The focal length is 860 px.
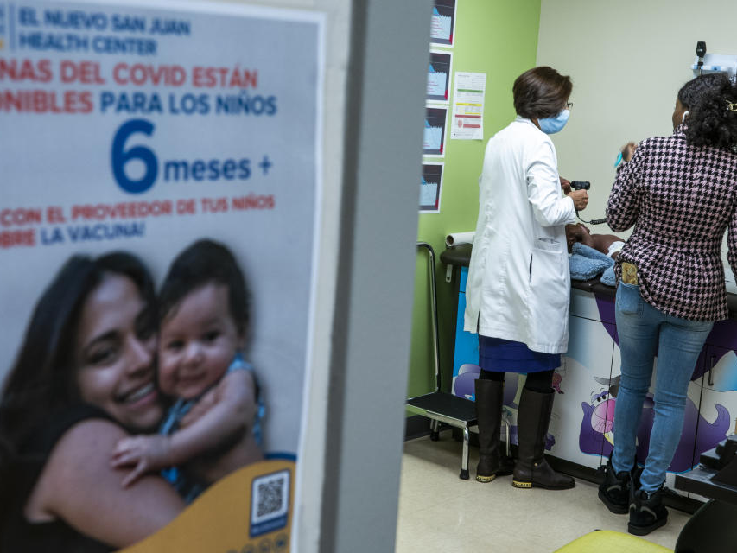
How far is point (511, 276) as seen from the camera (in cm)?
350

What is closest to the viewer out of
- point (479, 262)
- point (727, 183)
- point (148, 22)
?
point (148, 22)

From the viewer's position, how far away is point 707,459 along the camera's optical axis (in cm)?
181

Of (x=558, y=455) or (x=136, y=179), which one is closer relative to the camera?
(x=136, y=179)

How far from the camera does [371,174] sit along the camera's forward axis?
71 cm

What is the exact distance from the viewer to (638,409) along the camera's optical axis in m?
3.37

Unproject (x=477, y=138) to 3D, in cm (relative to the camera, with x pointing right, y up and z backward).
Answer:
(54, 69, -432)

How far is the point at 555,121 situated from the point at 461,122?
0.81 m

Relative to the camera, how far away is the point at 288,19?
0.64 meters

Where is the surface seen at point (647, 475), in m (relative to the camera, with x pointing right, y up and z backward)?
(1.07, -0.76, -3.33)

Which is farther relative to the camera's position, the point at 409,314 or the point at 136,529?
the point at 409,314

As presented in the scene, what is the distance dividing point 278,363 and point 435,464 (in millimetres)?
3378

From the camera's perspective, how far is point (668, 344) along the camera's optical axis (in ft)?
10.4

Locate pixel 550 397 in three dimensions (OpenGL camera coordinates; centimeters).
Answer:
(76, -51, -362)

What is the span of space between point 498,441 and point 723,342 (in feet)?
3.38

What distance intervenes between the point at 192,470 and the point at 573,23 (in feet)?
14.1

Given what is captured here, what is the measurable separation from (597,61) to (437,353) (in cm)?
170

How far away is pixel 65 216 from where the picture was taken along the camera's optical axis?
1.80 ft

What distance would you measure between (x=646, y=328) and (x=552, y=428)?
2.56 ft

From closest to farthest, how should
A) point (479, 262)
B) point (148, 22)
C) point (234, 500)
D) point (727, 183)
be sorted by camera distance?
point (148, 22)
point (234, 500)
point (727, 183)
point (479, 262)

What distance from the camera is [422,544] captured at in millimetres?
3181

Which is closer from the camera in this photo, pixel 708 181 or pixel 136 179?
pixel 136 179

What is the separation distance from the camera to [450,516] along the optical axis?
3424mm
